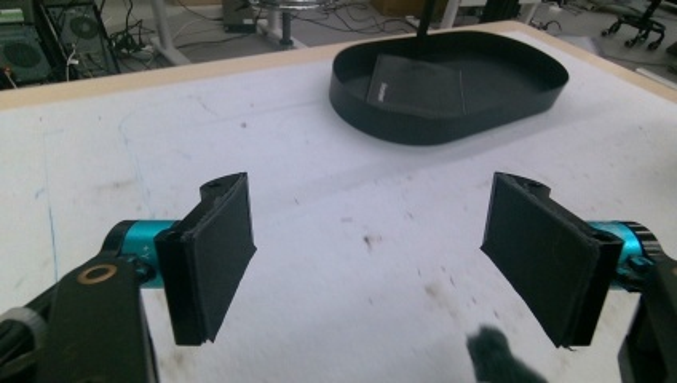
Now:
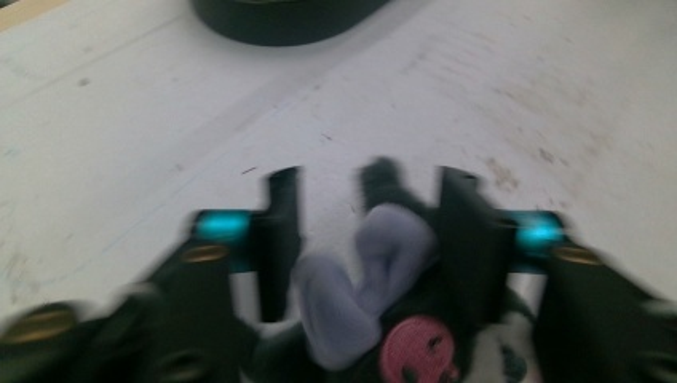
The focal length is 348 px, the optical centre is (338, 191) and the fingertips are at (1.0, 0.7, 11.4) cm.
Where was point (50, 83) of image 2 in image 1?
[222, 120]
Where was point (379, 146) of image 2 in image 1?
[447, 234]
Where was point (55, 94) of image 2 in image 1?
[223, 127]
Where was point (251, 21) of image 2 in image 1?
[373, 119]
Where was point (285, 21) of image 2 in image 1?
[398, 125]
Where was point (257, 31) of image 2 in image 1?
[374, 126]
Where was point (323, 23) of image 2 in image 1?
[426, 134]
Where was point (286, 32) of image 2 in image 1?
[395, 133]
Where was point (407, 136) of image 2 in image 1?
[471, 234]
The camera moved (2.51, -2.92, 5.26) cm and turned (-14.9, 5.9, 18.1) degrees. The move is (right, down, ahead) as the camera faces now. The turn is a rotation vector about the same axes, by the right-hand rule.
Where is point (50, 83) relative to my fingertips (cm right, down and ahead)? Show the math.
In image 1: (222, 120)
Lens distortion: small
With the camera's turn undone = (222, 120) rotated by (14.9, -5.9, -18.1) degrees = (136, 67)
Shift in x = 136 - 50 = 86 px
Pixels from centre = 136 - 338 = -202 px
Depth = (focal length * move right - pixels from centre * move ahead) / shift = (348 * 2.51 - (-202) * 5.26) / 86 = (873.48 - (-1062.52)) / 86 = 1936 / 86 = 22.5 cm
Right of the camera ≈ -18.9 cm
Down from the camera ≈ -7.0 cm
From the fingertips = (right, down, depth) - fingertips = (-18.9, -7.0, 22.5) - (1.0, 0.7, 11.4) = (-19.9, -7.7, 11.1) cm
If I closed now, would that point be between the fingertips? no
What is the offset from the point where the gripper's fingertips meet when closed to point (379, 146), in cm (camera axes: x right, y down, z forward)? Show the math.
In image 1: (447, 234)
Lens distortion: small
With the camera's turn undone = (447, 234) rotated by (14.9, -5.9, -18.1) degrees = (404, 114)
Shift in y = 114 - 146 = -32 px
Pixels from centre = 114 - 191 = -77 px
Depth = (focal length * move down - pixels from centre * move ahead) / shift = (348 * (-2.92) - (-77) * 5.26) / (-32) = (-1016.16 - (-405.02)) / (-32) = -611.14 / (-32) = 19.1 cm
Right of the camera = (x - centre x) * depth / focal length = (379 - 338) * 19.1 / 348 = 2.3 cm
Down from the camera = (y - centre y) * depth / focal length = (146 - 191) * 19.1 / 348 = -2.5 cm
From the fingertips = (right, down, depth) - fingertips = (2.3, -2.5, 19.1) - (1.0, 0.7, 11.4) = (1.3, -3.2, 7.7) cm
If I closed now, would that point be between the fingertips? no
